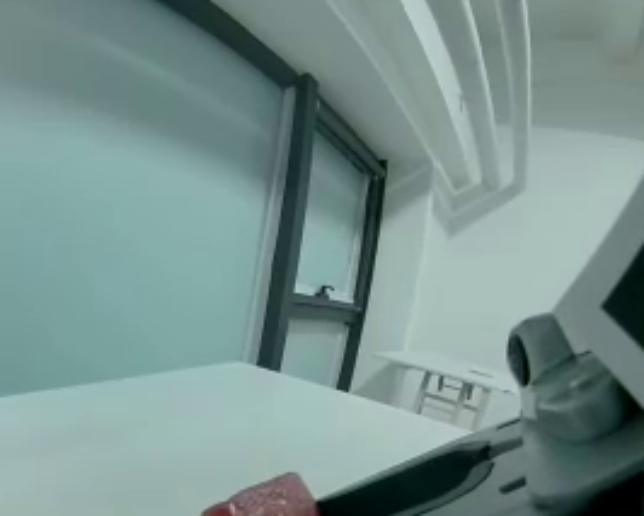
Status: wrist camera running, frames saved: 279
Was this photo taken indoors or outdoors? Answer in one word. Indoors
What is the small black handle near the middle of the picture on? On the window frame
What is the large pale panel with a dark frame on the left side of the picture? It is a window.
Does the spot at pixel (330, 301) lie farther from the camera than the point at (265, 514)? Yes
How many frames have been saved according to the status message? 279 frames
